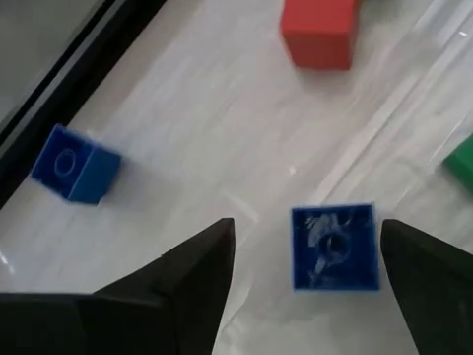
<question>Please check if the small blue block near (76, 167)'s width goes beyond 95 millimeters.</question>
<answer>No</answer>
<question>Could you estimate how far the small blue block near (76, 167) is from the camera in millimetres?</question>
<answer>Looks like 170 millimeters.</answer>
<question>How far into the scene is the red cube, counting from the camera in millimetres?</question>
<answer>Its depth is about 133 millimeters.</answer>
